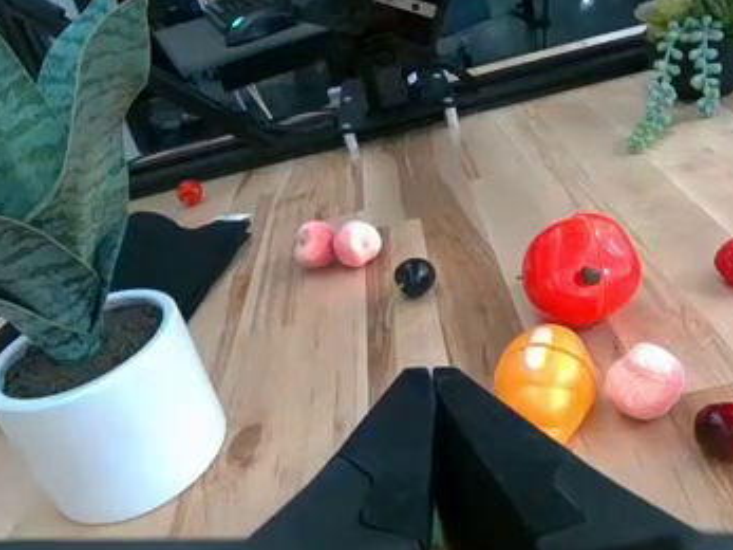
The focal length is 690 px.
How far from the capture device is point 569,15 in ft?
11.71

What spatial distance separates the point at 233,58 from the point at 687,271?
891 millimetres

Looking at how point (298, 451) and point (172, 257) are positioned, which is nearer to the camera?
point (298, 451)

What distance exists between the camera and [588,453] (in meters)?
0.29

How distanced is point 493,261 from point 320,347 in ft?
0.42

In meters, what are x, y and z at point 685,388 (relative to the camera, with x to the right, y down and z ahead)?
(0.145, 0.051, 0.309)

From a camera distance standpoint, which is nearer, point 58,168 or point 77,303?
point 58,168

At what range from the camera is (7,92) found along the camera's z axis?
0.26 m

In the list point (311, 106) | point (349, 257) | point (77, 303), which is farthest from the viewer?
point (311, 106)

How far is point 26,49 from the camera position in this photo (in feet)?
2.25

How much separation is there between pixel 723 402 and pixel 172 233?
0.45 m

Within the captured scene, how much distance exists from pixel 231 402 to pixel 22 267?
0.14 metres

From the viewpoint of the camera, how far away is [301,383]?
0.39 metres

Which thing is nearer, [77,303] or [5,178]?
[5,178]

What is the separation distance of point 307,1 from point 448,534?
0.47 metres

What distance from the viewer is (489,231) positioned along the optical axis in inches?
19.23

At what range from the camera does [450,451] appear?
0.275 feet

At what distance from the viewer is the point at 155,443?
1.046ft

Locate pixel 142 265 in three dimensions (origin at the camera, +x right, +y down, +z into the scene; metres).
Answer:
(-0.178, -0.008, 0.546)

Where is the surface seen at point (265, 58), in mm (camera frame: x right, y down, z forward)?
(-165, -351, 1117)

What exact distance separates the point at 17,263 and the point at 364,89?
525 mm

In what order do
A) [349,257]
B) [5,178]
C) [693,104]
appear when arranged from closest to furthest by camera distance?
[5,178]
[349,257]
[693,104]

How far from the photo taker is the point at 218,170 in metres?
0.76
